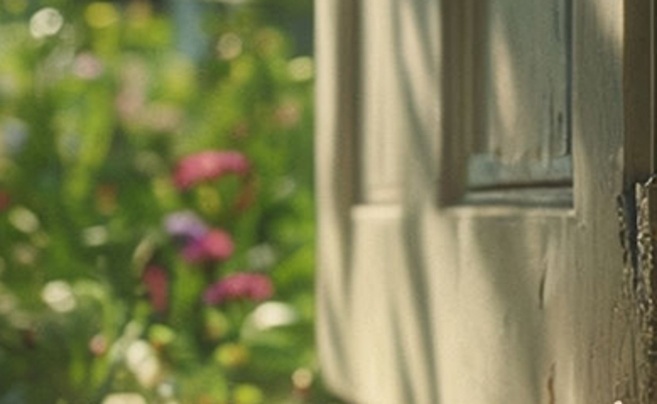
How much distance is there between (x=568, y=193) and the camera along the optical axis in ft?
6.59

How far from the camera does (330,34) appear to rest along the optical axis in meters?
2.94

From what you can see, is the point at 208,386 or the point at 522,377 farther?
the point at 208,386

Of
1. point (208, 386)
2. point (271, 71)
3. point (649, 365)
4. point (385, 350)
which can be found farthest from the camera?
point (271, 71)

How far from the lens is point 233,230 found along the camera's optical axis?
3.69 meters

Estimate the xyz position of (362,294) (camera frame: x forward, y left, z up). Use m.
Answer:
(2.73, -0.06, -0.16)

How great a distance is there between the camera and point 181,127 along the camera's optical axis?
14.0 feet

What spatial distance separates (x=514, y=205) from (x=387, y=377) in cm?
56

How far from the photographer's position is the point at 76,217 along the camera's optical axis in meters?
3.52

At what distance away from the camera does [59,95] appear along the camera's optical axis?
12.7 feet

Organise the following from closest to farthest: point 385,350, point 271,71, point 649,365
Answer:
point 649,365
point 385,350
point 271,71

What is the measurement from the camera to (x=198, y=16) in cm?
732

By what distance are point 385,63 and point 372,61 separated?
89mm

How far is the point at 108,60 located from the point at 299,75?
571mm

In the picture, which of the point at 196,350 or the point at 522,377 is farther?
the point at 196,350

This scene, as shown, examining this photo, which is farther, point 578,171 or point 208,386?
point 208,386

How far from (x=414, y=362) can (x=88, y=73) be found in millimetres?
2041

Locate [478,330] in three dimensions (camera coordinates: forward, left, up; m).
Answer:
(2.21, -0.20, -0.17)

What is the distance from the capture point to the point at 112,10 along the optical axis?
185 inches

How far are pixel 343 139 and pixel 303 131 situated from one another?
1.10 meters

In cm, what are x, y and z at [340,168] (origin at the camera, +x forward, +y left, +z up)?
(286, -2, 6)

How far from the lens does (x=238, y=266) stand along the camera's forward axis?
3.60 meters

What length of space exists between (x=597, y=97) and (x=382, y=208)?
0.83 metres
